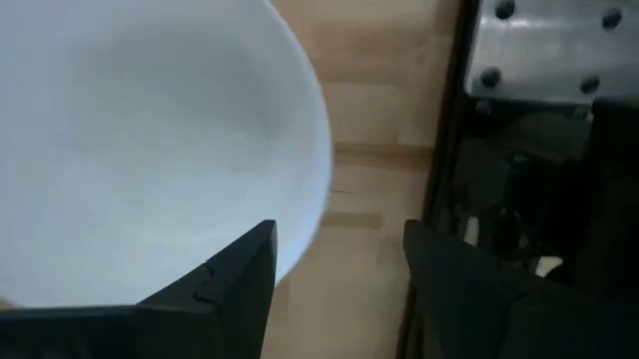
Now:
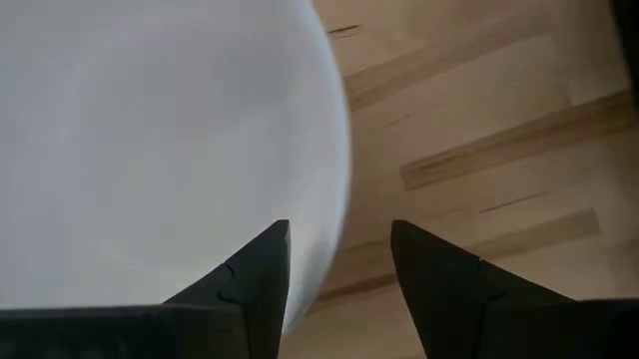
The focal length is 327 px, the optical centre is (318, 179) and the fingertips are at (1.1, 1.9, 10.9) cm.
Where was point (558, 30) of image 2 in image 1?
[408, 89]
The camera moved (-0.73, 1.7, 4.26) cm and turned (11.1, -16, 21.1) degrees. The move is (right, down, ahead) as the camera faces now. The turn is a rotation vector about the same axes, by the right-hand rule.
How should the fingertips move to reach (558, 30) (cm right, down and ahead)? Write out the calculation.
Match in image 1: (408, 89)
Lens distortion: small
Without the rotation = (408, 89) rotated by (-11.1, 16, -21.1) degrees = (477, 102)
Parallax in x = 477 - 558 = -81 px
Pixels from centre = 477 - 318 = 159 px
Depth = (focal length * move right - pixels from centre * move ahead) / parallax = (327 * (-0.73) - 159 * 4.26) / (-81) = (-238.71 - 677.34) / (-81) = -916.05 / (-81) = 11.3 cm
Right of the camera = (x - centre x) * depth / focal length = (558 - 318) * 11.3 / 327 = 8.3 cm
Down from the camera = (y - centre y) * depth / focal length = (30 - 179) * 11.3 / 327 = -5.1 cm
Offset = (right, down, depth) - fingertips = (8.3, -5.1, 11.3) - (1.1, 1.9, 10.9) = (7.2, -7.0, 0.4) cm
Between the fingers? no
